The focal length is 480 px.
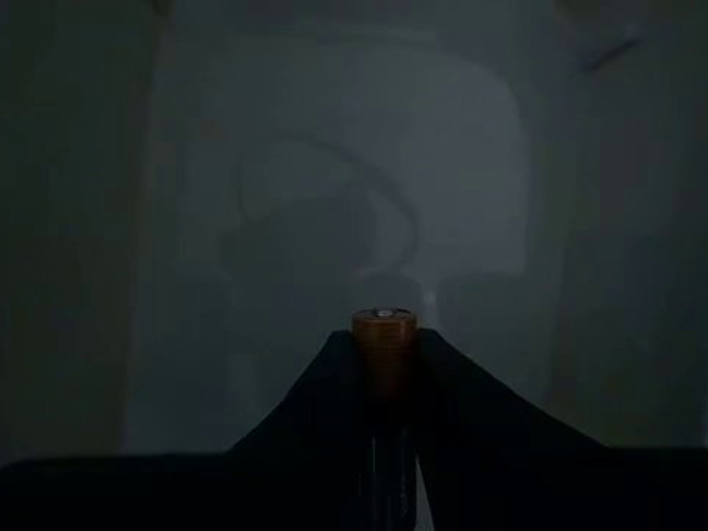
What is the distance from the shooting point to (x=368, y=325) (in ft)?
0.314

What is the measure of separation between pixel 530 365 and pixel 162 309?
107 mm

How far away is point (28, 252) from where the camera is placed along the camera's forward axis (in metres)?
0.131

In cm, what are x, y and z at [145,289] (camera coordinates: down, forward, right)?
(0.7, 13.2, -5.8)

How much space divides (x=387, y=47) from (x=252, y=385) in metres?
0.102

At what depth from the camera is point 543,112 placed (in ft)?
0.449

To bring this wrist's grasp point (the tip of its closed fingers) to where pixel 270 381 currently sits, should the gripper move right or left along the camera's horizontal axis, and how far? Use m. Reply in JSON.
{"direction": "left", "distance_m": 0.032}

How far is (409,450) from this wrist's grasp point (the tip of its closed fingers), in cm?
2.3

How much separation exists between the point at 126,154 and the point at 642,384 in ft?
0.536

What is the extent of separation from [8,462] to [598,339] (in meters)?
0.176

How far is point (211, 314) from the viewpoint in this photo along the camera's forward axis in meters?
0.134

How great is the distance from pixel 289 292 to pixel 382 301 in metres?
0.026

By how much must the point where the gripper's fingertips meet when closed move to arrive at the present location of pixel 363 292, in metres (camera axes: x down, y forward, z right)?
(-0.012, 0.026, -0.005)

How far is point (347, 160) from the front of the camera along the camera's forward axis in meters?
0.133

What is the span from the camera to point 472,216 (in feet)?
0.449

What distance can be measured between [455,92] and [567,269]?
0.198 feet

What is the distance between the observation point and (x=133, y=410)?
0.438 ft

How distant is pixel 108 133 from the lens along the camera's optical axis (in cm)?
12.9

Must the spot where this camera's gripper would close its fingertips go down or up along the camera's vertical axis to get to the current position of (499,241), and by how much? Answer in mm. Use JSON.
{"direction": "up", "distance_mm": 27}

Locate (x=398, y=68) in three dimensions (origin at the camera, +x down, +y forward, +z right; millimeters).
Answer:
(-55, 133, 12)

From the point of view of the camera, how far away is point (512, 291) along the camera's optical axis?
139 millimetres

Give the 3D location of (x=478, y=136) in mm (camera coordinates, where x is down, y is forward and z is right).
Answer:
(-36, 136, 35)
